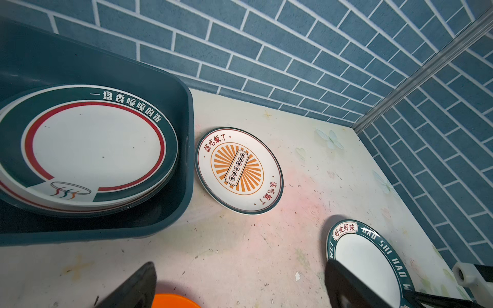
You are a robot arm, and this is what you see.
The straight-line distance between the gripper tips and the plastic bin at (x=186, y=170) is 0.141 meters.
